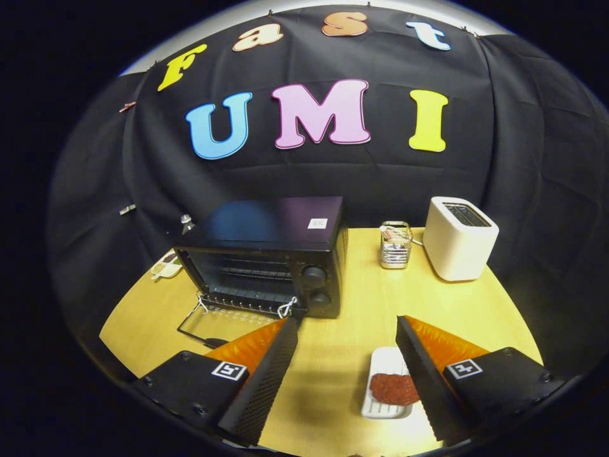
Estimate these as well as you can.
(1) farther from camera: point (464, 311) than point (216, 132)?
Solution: No.
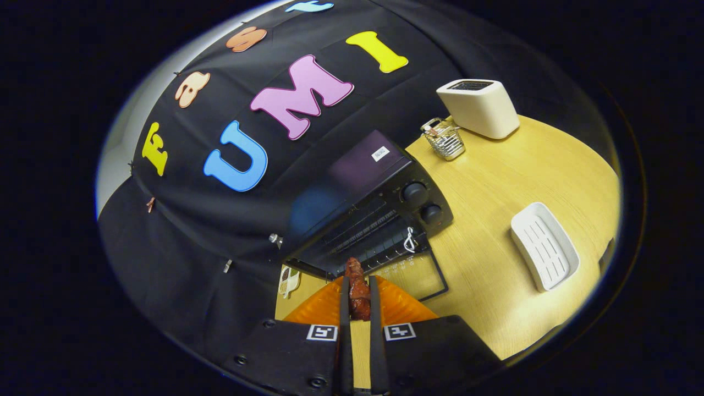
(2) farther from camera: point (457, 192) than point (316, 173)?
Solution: No.
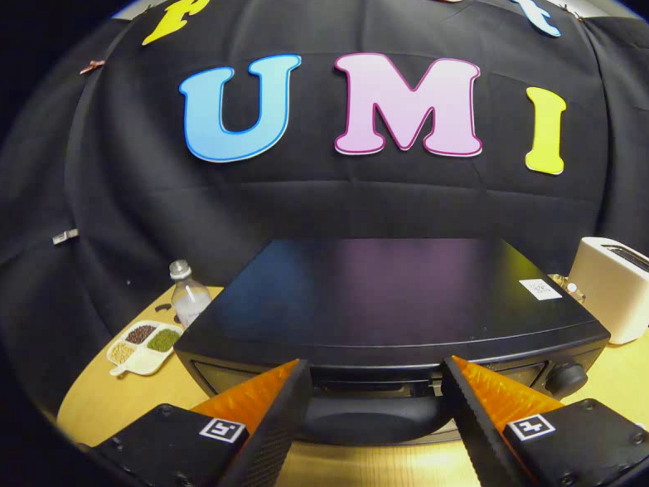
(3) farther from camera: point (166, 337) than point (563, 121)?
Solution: No.
